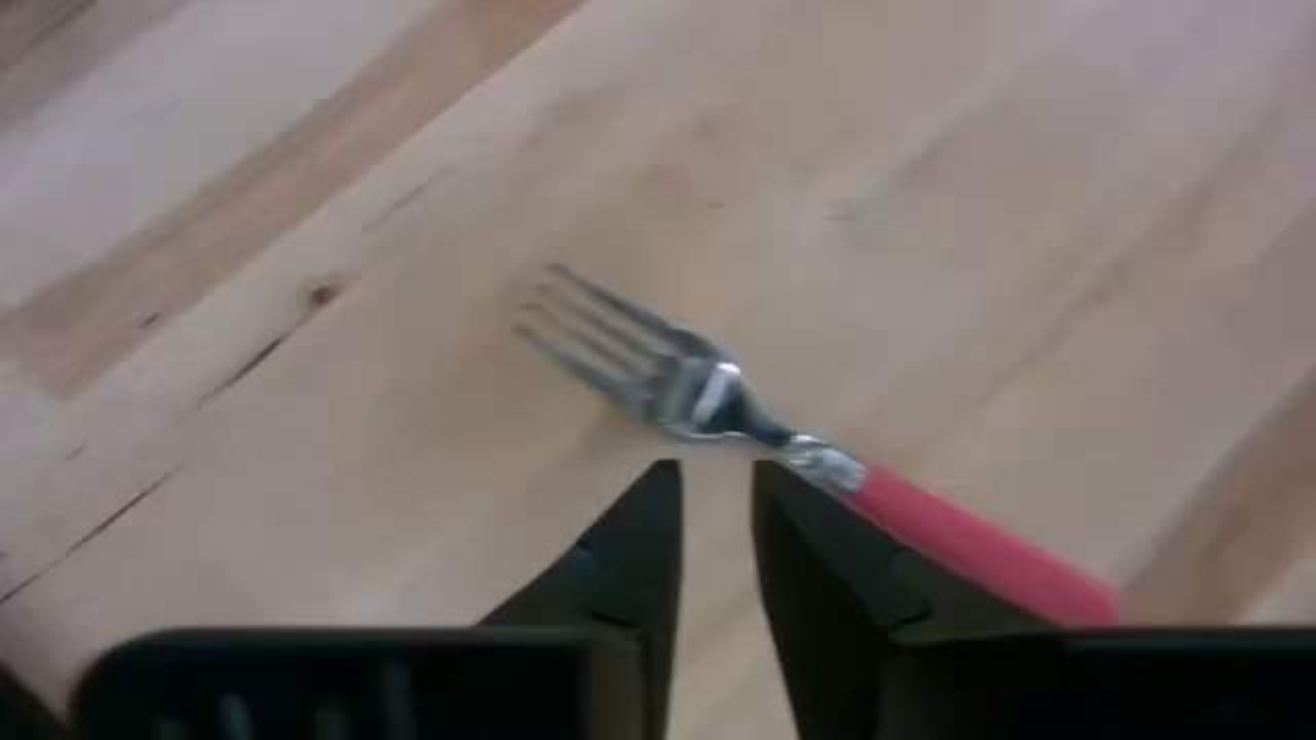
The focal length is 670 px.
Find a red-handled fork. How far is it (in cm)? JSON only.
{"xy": [642, 358], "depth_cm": 17.7}
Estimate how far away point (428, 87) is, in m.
0.168
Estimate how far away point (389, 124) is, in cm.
16.7
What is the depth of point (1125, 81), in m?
0.197
